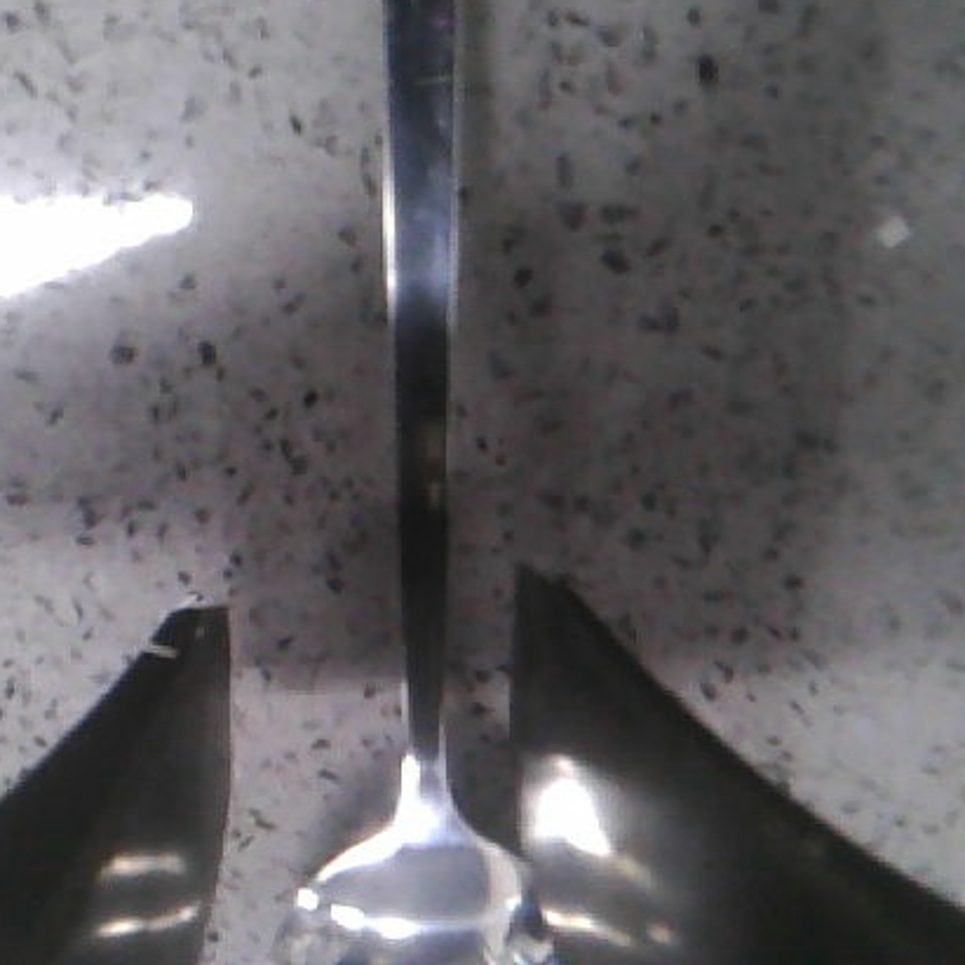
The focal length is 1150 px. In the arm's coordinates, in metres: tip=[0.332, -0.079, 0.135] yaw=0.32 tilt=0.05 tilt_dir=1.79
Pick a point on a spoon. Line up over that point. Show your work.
Spoon: at (423, 428)
Where the gripper would land: (382, 593)
Error right in the image ≈ 0.005 m
Error up in the image ≈ 0.021 m
Image right, in the arm's axes = (cos(yaw), sin(yaw)) = (cos(0.32), sin(0.32)) = (0.949, 0.315)
Image up, in the arm's axes = (-sin(yaw), cos(yaw)) = (-0.315, 0.949)
Move = error right · image right + error up · image up = 0.005 · (0.949, 0.315) + 0.021 · (-0.315, 0.949) = (-0.002, 0.022) m
New position = tip + move = (0.332, -0.079) + (-0.002, 0.022) = (0.330, -0.057) m
Distance to move = √((-0.002)² + 0.022²) = 0.022 m
Lined up to begin with (within 0.02 m)? 0.022 ≥ 0.02, so no
